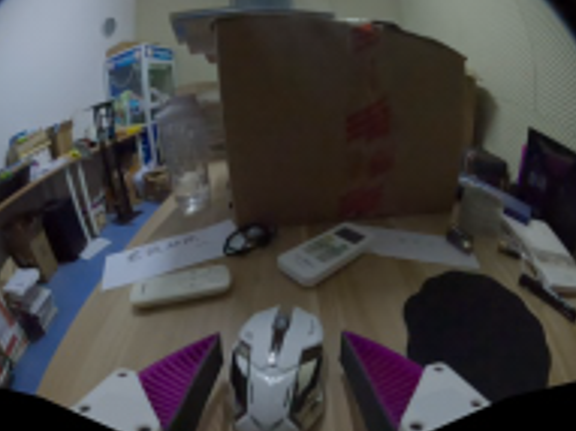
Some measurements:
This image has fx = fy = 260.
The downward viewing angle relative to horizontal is 26 deg.
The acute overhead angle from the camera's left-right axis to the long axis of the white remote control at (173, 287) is 18 deg.
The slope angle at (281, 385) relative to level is 14 deg.
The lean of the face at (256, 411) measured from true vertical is 62 deg.
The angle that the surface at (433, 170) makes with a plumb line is 1 deg.
